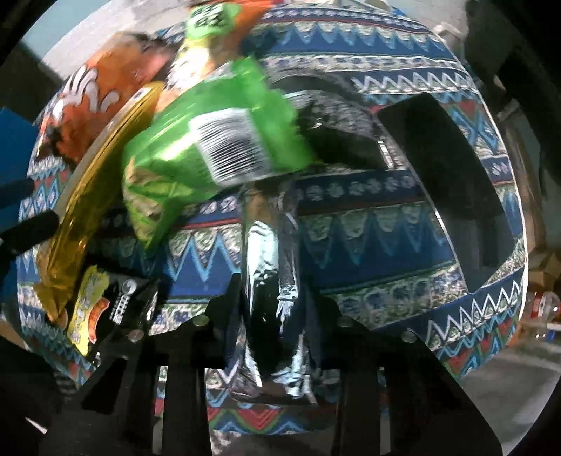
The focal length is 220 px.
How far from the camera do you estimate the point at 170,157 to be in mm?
81

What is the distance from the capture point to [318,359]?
2.47 inches

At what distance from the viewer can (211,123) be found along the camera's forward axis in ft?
0.249

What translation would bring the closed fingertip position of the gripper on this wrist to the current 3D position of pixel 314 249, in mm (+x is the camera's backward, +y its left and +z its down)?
(-4, -26, -23)

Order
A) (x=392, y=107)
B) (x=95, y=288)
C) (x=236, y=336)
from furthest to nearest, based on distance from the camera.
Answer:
(x=392, y=107)
(x=95, y=288)
(x=236, y=336)

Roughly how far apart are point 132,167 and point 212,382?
0.423 feet

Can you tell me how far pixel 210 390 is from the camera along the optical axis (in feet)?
0.336

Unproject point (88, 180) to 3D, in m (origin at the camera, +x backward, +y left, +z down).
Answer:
(-0.107, 0.127, -0.032)

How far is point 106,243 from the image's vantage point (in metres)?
0.147

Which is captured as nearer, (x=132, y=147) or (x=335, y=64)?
(x=132, y=147)

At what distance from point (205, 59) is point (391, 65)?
174mm

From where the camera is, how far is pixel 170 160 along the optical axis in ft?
0.269

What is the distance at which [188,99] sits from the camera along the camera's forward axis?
0.081 m

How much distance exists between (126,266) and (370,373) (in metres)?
0.171

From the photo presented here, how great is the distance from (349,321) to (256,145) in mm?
77

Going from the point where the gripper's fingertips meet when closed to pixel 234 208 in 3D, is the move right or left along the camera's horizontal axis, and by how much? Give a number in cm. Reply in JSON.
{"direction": "left", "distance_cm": 2.6}

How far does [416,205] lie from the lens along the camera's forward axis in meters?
0.130

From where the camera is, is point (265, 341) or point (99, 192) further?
point (99, 192)

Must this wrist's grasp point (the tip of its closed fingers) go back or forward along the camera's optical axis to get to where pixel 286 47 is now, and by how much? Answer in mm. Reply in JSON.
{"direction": "forward", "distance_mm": 27}

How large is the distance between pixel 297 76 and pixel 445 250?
153mm

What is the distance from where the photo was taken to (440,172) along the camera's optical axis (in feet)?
0.401

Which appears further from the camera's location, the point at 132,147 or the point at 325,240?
the point at 325,240

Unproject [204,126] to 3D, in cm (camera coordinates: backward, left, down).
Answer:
(-7.6, 2.6, -4.0)

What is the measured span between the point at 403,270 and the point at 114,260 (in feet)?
0.714

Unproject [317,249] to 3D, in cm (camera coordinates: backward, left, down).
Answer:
(-13.3, -2.9, 1.4)

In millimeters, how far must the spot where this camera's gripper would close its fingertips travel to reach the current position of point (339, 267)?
43

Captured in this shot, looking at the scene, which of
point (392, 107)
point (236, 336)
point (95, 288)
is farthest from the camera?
point (392, 107)
